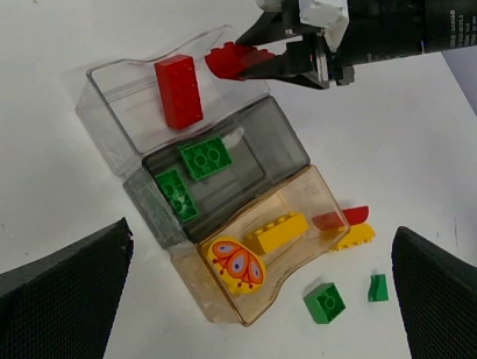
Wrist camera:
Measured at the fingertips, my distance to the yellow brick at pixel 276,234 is 12.0 inches.
